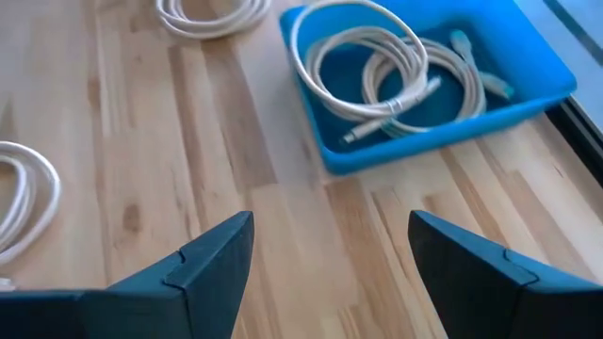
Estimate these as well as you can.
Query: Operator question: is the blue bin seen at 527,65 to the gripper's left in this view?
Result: no
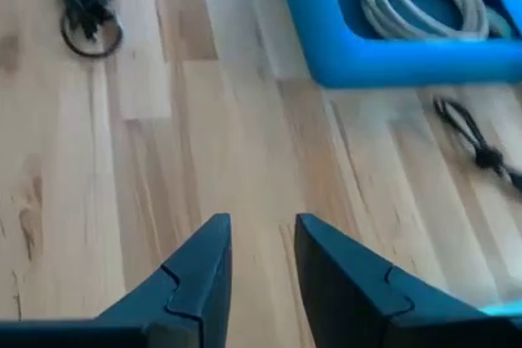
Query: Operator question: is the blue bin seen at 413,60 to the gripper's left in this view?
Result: no
